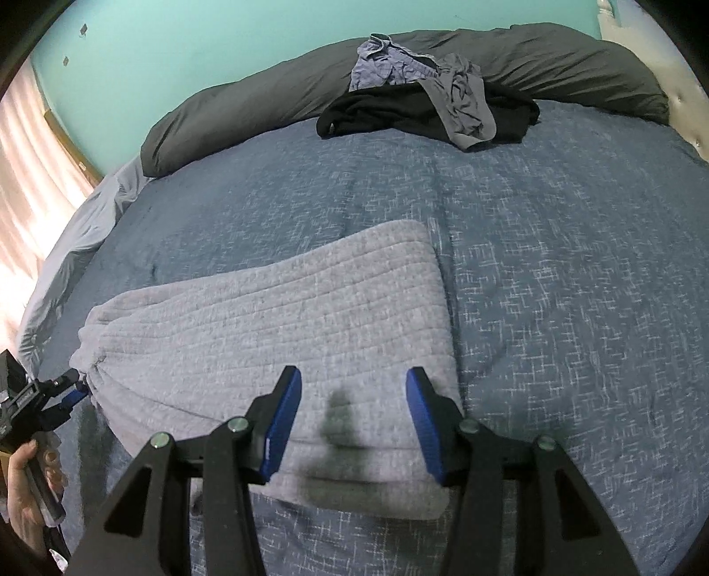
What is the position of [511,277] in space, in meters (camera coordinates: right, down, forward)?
(0.130, -0.018, 0.194)

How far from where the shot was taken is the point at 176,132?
62.6 cm

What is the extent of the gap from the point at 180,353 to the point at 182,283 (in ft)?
0.310

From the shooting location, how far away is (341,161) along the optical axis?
388 mm

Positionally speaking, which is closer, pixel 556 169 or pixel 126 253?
pixel 556 169

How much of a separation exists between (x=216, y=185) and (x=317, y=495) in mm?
588

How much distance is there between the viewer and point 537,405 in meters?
0.135

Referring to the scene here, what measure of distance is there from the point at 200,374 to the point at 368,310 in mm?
145

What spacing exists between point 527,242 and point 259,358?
24.9cm

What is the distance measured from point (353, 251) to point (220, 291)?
5.17 inches

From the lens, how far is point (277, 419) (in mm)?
82

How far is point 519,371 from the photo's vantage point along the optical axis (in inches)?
5.98

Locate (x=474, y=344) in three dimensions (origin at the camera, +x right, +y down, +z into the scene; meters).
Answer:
(0.085, 0.032, 0.173)

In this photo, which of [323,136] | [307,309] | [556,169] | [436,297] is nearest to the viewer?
[436,297]

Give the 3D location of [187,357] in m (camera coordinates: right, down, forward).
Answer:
(-0.147, 0.052, 0.204)

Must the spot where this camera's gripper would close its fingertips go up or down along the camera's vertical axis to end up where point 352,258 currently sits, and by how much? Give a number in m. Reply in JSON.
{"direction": "up", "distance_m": 0.066}

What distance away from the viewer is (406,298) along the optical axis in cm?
16.9

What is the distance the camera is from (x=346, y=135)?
45.2 cm

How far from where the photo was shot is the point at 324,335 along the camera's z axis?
176 millimetres

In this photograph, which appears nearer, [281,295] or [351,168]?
[281,295]

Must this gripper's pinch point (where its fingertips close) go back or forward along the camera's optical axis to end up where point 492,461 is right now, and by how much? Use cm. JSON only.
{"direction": "back", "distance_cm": 7.2}

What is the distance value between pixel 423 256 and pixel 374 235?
0.041 meters

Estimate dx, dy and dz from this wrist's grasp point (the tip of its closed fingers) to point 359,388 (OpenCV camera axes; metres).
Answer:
(0.002, 0.014, 0.017)

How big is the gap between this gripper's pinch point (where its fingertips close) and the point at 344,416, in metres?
0.030

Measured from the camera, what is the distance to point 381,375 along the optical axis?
0.482ft

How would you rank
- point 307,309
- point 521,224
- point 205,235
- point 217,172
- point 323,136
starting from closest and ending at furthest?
1. point 307,309
2. point 521,224
3. point 205,235
4. point 323,136
5. point 217,172

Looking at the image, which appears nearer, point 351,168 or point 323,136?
point 351,168
